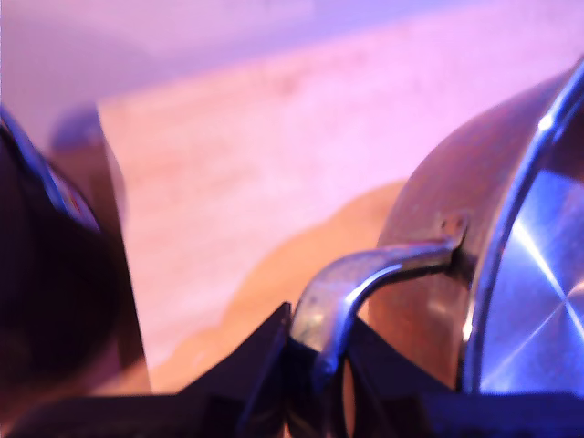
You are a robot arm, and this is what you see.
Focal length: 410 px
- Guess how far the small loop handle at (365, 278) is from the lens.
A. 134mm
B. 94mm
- B. 94mm
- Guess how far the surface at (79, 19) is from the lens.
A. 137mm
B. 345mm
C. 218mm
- B. 345mm
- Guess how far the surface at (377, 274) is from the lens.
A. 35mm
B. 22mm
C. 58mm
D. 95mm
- D. 95mm
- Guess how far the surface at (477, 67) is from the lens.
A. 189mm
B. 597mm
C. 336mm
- C. 336mm
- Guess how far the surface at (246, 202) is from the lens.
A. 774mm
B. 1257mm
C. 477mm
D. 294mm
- D. 294mm
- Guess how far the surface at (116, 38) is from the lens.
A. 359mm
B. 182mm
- A. 359mm
